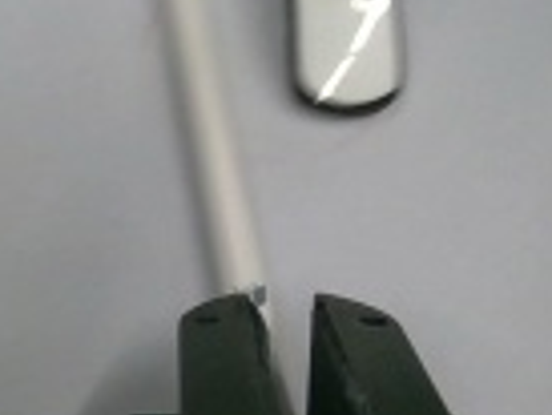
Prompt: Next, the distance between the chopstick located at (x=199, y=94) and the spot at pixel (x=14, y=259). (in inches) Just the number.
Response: 1.5

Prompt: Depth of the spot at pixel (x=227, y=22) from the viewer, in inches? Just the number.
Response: 5.7

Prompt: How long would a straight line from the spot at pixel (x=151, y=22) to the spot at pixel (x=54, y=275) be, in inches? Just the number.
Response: 1.9

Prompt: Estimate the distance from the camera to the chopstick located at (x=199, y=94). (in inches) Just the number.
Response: 5.4

